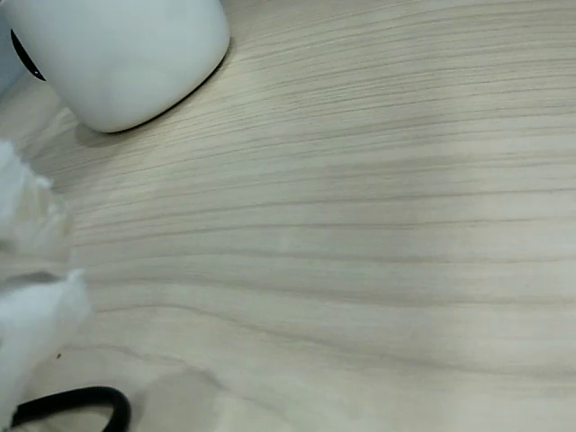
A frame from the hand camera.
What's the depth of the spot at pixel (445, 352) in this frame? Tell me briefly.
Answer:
The distance from the camera to the spot at pixel (445, 352) is 0.088 m.
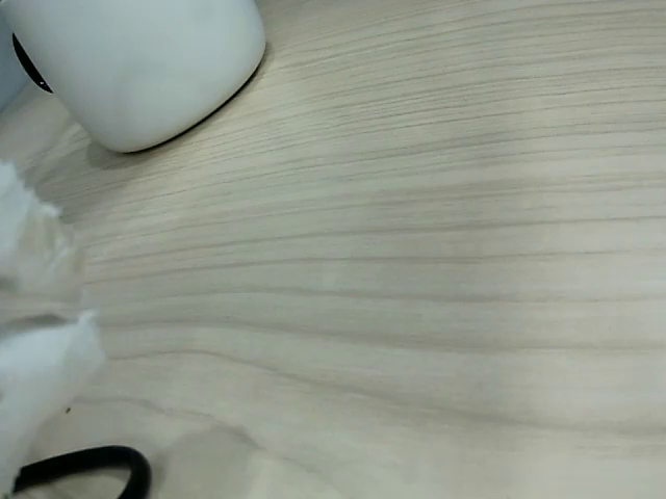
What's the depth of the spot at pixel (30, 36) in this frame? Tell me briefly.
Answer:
The distance from the camera to the spot at pixel (30, 36) is 0.160 m.
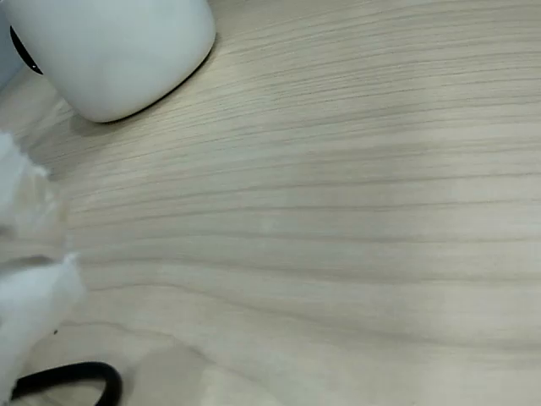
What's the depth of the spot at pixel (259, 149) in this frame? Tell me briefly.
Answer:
The distance from the camera to the spot at pixel (259, 149) is 0.147 m.
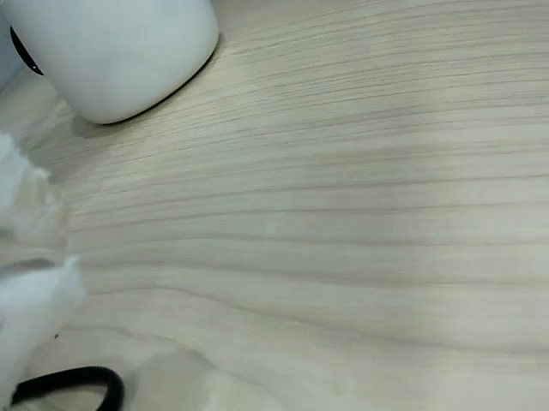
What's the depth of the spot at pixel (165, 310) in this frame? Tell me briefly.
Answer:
The distance from the camera to the spot at pixel (165, 310) is 0.119 m.
